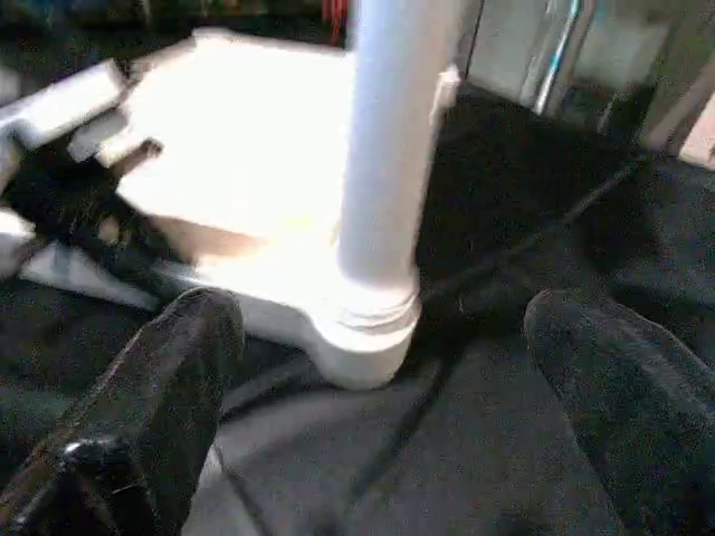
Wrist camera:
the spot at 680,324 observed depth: 30.9 cm
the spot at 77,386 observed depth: 23.1 cm
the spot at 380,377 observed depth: 24.5 cm
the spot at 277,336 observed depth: 26.6 cm
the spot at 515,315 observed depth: 30.4 cm
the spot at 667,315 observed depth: 31.6 cm
